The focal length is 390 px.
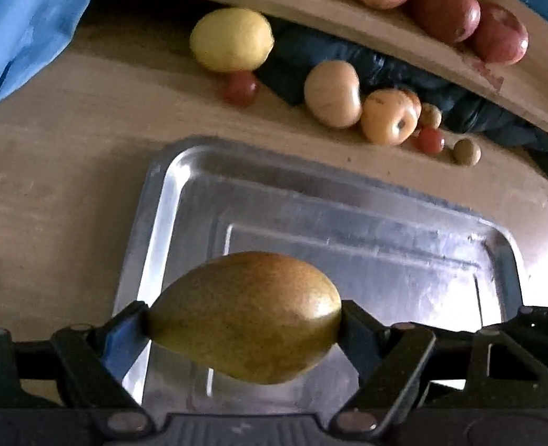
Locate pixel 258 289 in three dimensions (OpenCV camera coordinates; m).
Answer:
(-0.005, 0.022, 0.129)

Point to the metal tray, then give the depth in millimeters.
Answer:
(496, 238), 299 millimeters

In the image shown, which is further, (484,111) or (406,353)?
(484,111)

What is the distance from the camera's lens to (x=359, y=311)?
13.5cm

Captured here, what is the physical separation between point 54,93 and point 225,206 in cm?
15.2

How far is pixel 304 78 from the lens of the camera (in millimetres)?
302

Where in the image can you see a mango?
(247, 314)

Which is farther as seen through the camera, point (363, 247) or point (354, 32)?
point (354, 32)

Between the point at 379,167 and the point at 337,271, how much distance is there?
10.6 cm

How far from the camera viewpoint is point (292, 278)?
13.3 cm

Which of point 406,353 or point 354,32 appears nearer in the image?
point 406,353

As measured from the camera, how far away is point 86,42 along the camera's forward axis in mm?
270

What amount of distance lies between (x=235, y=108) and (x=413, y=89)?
17.1 centimetres

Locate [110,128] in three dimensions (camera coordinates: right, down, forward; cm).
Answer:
(-10.9, -6.4, 24.0)

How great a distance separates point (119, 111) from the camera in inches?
9.79

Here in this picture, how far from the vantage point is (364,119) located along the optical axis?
293mm

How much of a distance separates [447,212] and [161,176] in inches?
8.38

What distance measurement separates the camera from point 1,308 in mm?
164

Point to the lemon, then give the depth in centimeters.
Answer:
[231,38], 25.9 centimeters

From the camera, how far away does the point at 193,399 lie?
0.590 ft
